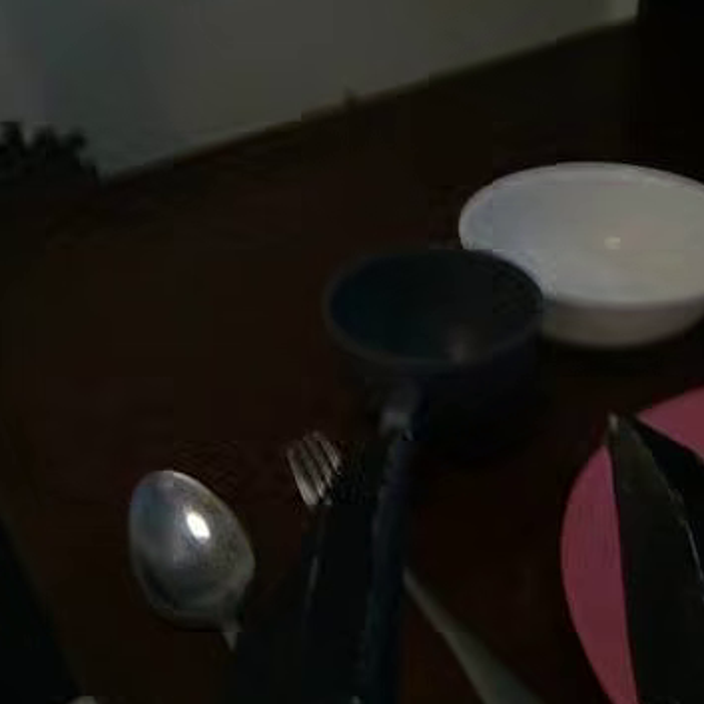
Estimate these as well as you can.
1. What width must the gripper clear to close on the spoon @ x=186, y=543?
1: 0.106 metres
2: 0.054 metres
2
2. Is the spoon @ x=186, y=543 nearer to the camera than the white bowl, or the other way round?
1: the spoon
2: the white bowl
1
